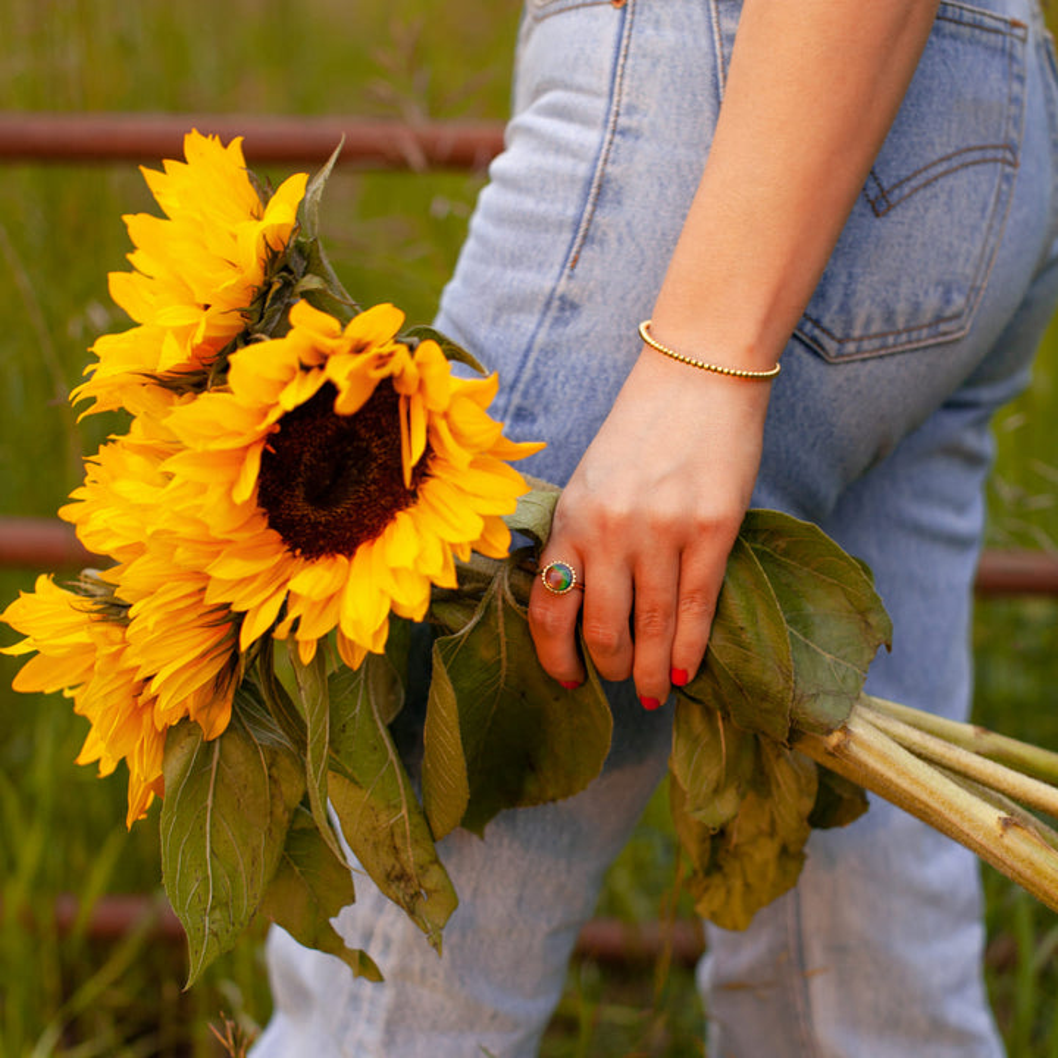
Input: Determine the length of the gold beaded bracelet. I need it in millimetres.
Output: 59 millimeters.
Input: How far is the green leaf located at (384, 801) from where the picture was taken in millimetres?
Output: 783 millimeters.
